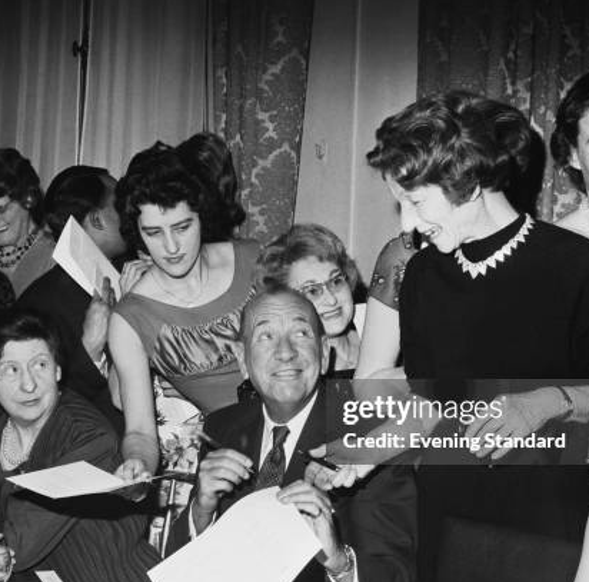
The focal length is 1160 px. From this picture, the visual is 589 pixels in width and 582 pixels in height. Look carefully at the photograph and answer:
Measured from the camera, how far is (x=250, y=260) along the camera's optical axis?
3183 mm

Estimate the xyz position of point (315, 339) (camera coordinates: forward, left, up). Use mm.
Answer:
(2478, -44, -104)

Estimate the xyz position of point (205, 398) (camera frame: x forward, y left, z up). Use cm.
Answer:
(301, 23, -28)

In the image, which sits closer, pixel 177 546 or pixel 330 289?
pixel 177 546

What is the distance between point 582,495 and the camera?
2331 mm

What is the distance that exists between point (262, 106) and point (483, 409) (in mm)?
2088

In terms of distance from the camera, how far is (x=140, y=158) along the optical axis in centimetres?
305

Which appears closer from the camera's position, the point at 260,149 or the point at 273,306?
the point at 273,306

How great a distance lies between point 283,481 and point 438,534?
0.32 m

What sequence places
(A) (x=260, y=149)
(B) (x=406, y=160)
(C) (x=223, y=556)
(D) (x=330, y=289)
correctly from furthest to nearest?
(A) (x=260, y=149), (D) (x=330, y=289), (B) (x=406, y=160), (C) (x=223, y=556)

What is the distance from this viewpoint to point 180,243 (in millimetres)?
3011

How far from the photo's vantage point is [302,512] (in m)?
1.97

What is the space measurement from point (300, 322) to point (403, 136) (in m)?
0.47

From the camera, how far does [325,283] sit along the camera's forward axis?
3.01 metres

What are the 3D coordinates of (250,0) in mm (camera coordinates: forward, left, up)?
(4099, 155, 1031)

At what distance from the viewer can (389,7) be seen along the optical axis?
4123 mm

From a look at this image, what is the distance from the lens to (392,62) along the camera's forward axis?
4146 millimetres

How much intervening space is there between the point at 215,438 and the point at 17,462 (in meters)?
0.54

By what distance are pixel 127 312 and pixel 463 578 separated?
4.22 feet

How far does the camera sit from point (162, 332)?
299 cm

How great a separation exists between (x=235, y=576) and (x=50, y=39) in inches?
156

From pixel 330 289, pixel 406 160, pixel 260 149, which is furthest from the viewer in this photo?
pixel 260 149

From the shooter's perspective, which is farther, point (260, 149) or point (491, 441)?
point (260, 149)
